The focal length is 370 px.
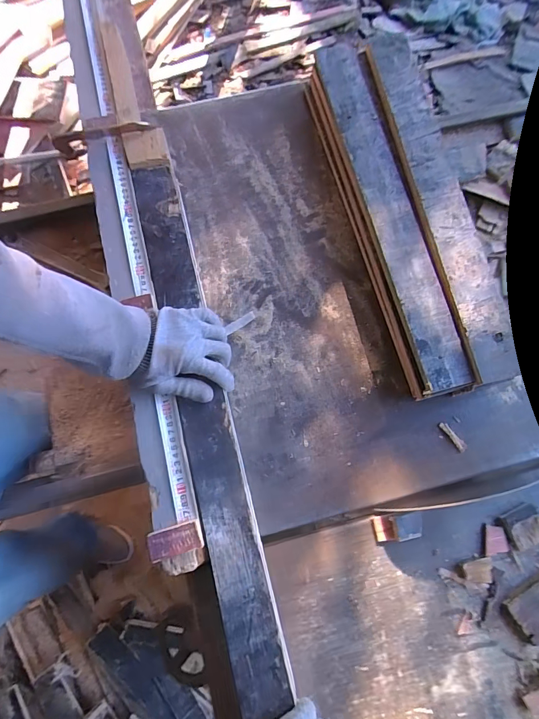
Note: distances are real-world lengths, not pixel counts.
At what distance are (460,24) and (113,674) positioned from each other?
266.3 centimetres

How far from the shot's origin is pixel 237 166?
62.0cm

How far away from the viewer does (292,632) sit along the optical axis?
1.580ft

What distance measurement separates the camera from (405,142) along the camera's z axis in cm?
54.7

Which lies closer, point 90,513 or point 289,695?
point 289,695

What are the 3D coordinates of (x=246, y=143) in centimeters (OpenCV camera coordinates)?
(-3.8, -36.5, 62.3)

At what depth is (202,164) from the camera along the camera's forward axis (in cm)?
62.3

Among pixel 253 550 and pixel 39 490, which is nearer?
pixel 253 550

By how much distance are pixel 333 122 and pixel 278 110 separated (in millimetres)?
123

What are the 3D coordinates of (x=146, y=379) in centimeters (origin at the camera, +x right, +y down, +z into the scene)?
(-14.9, 2.5, 44.8)

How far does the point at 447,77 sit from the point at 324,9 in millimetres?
587

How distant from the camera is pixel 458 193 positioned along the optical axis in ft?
1.733

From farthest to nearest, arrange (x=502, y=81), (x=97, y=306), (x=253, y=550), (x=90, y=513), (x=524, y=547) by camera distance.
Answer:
1. (x=502, y=81)
2. (x=90, y=513)
3. (x=524, y=547)
4. (x=253, y=550)
5. (x=97, y=306)

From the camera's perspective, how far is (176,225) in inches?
21.25

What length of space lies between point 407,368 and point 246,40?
5.160 ft

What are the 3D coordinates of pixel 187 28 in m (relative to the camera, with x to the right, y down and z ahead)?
(-0.314, -1.273, 1.421)

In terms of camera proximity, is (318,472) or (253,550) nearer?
(253,550)

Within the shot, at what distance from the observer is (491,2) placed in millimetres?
1595

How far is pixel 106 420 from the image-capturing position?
1.985 feet

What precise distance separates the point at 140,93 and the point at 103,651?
1.403m

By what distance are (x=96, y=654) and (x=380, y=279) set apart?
1279 millimetres

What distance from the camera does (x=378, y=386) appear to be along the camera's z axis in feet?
1.785

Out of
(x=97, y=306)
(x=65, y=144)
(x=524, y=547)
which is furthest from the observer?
(x=65, y=144)
